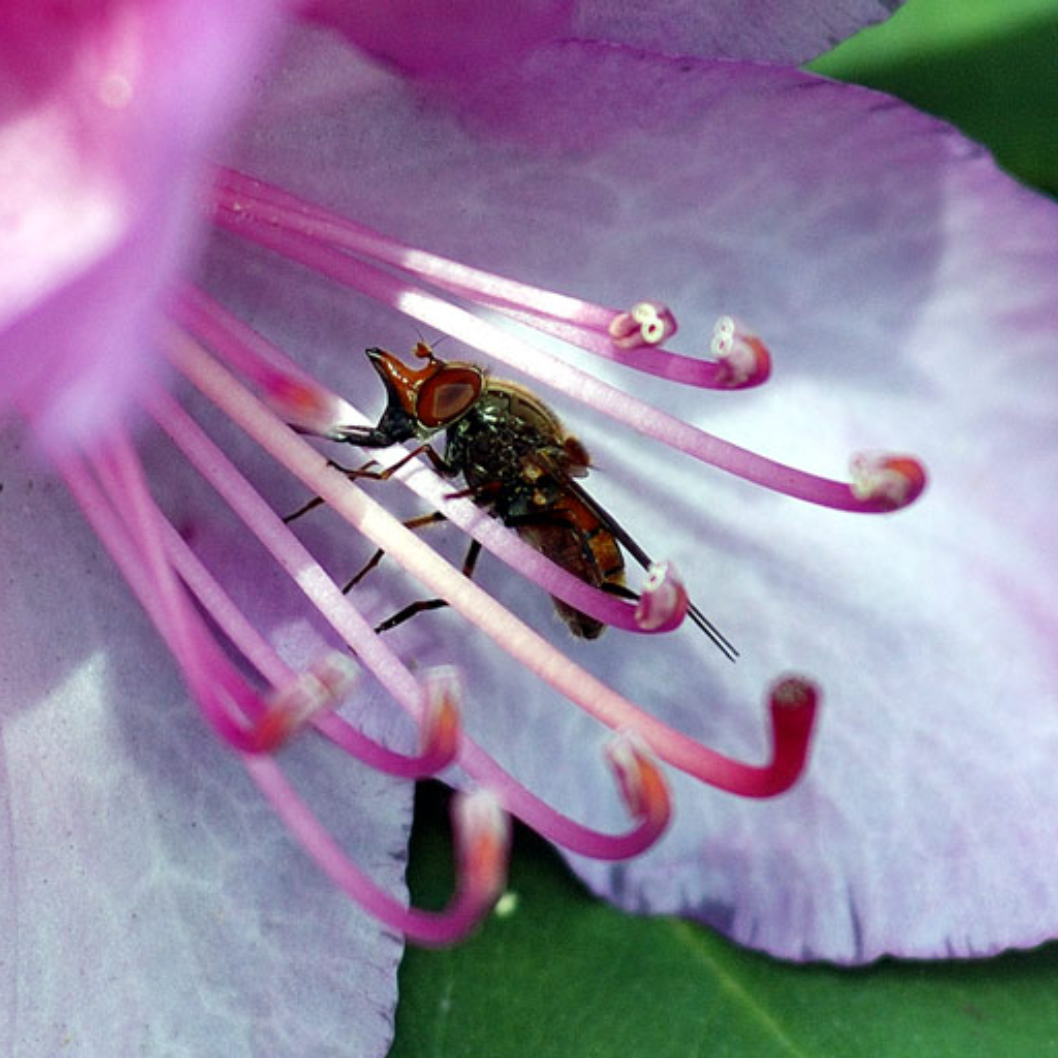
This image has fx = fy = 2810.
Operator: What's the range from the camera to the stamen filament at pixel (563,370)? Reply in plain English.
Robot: I'd say 67 mm.
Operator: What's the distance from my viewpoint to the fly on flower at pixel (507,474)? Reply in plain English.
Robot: Its depth is about 69 mm.
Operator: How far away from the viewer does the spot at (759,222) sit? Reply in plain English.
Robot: About 71 mm.
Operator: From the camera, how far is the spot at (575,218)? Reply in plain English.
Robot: I'd say 71 mm.
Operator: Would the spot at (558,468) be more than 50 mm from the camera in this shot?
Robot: yes
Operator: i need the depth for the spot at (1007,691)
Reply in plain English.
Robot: 70 mm from the camera.
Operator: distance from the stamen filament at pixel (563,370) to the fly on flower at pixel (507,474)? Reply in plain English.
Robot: Roughly 3 mm in a straight line.
